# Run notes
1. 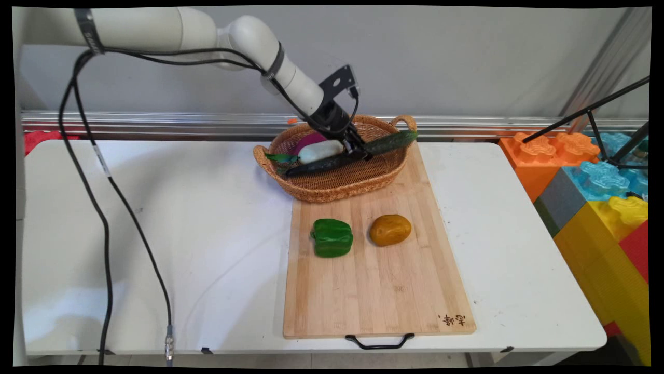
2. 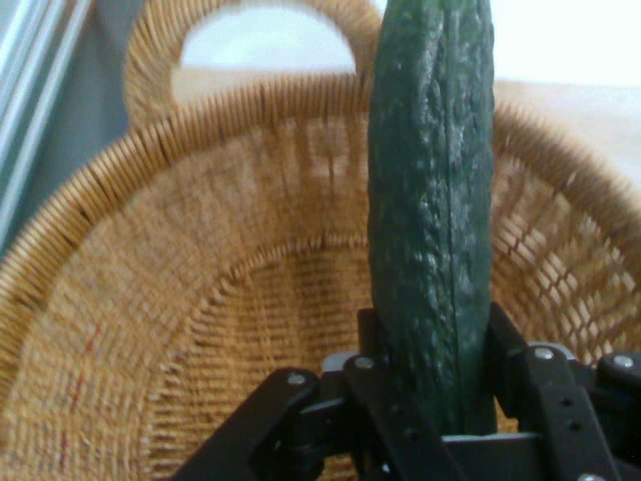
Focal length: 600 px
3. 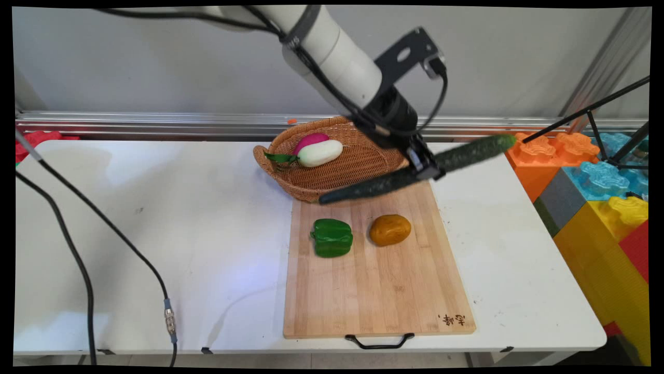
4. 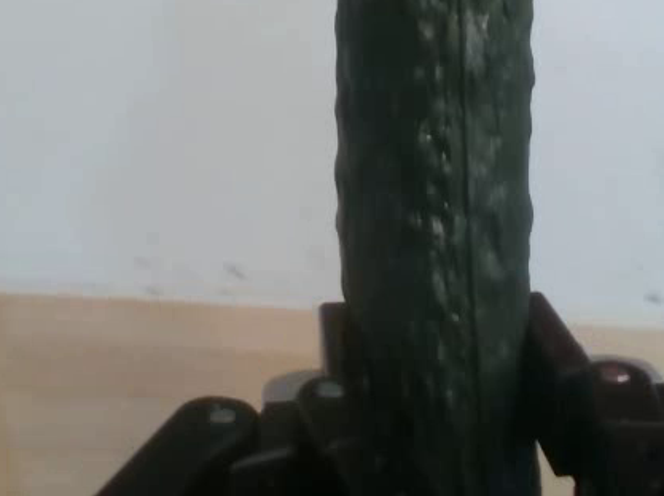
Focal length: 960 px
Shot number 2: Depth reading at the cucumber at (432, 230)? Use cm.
Looks like 14.6 cm.
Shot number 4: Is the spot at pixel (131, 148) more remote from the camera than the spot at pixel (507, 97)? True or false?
True.
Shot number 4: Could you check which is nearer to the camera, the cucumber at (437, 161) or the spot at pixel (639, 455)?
The closer one is the spot at pixel (639, 455).
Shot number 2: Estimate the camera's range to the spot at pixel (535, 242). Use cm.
25.0 cm or so.
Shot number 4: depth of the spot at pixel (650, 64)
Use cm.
54.3 cm from the camera.
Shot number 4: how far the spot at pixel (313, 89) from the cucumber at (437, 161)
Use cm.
Estimated: 38.6 cm.
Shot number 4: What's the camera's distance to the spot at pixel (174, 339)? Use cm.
I'd say 42.9 cm.
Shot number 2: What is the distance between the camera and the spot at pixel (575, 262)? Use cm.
Roughly 24.0 cm from the viewpoint.
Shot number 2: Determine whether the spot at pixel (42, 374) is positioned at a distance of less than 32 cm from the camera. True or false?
True.
